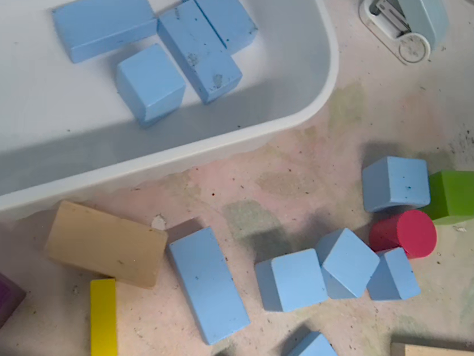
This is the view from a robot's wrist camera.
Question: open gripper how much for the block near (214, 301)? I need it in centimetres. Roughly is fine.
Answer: roughly 3 cm

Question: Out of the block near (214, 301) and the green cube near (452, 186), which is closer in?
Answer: the block

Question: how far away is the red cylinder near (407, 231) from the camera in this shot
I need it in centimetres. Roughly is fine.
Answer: roughly 25 cm

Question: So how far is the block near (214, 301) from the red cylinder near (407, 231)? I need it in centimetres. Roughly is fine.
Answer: roughly 13 cm

